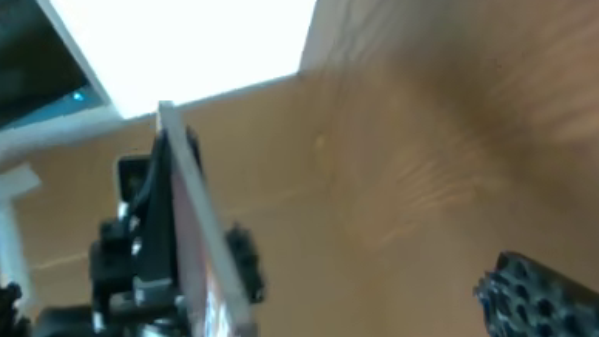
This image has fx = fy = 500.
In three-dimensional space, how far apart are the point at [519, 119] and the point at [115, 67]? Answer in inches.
Roughly 23.4 inches in a straight line.
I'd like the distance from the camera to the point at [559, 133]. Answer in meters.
It's about 0.348 meters away.
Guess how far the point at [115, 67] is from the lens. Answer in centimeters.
The point at [115, 67] sits about 75.3 centimeters away.
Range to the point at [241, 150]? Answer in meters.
Maybe 0.941 meters.
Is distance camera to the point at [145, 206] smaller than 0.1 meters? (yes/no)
No
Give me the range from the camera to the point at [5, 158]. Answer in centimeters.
84.2 centimeters from the camera.
